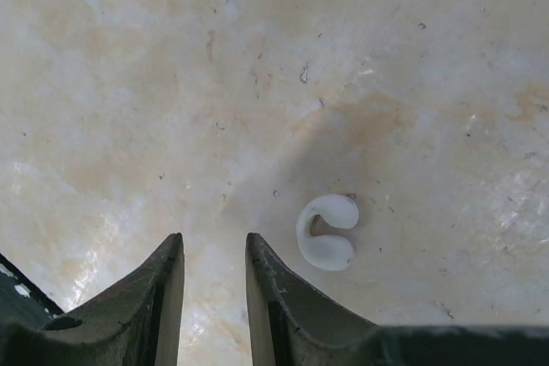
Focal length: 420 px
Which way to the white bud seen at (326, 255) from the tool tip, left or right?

right

